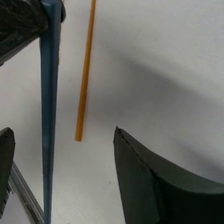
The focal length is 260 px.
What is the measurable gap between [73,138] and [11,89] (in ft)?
0.723

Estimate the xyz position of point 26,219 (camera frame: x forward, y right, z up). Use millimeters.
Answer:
(417, -144, -182)

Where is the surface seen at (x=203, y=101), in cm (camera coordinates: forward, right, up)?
(21.7, 7.3, 0.9)

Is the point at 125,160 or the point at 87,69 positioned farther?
the point at 87,69

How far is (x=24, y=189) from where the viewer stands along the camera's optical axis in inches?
16.85

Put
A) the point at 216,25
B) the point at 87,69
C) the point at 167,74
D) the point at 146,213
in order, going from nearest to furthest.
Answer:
the point at 146,213
the point at 216,25
the point at 167,74
the point at 87,69

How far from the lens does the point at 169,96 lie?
0.239m

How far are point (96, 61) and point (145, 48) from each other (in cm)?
7.1

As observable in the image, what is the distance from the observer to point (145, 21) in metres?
0.258

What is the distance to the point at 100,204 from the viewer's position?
0.297 meters

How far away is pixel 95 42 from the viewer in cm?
31.0

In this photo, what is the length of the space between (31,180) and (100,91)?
21.3 cm

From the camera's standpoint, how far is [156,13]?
0.250 metres

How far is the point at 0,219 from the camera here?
0.490 meters

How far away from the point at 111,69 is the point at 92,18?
0.249 feet

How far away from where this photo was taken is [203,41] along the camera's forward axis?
0.218 metres

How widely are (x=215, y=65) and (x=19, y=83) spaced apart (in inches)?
13.88

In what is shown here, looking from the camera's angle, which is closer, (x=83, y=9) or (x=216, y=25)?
(x=216, y=25)

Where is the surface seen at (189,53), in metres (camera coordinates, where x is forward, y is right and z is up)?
(0.226, 0.065, 0.050)

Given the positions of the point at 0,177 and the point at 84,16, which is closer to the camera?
the point at 0,177

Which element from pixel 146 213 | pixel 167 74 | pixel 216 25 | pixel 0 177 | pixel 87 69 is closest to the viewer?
pixel 146 213

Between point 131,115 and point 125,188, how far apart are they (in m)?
0.151

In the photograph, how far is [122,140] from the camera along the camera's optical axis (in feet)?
0.421
